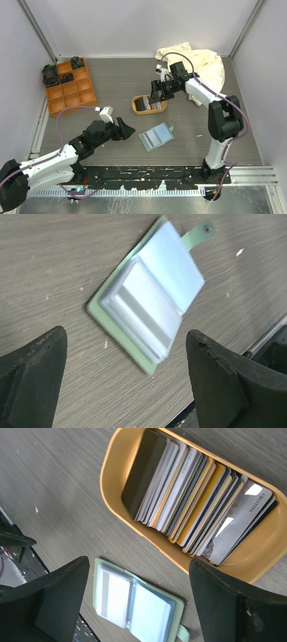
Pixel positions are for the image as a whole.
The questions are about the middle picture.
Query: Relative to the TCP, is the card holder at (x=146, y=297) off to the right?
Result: yes
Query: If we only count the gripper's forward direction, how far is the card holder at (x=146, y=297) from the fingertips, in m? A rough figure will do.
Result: 0.10
